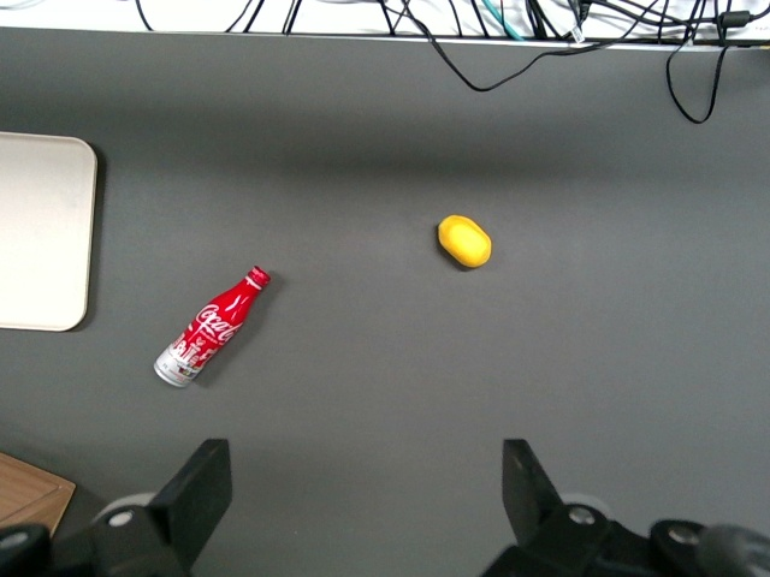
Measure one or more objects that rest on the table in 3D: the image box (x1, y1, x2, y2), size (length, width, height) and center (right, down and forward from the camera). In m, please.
1. yellow lemon: [438, 215, 492, 268]; [0.079, 0.053, 0.049]; [0.109, -0.066, 0.648] m

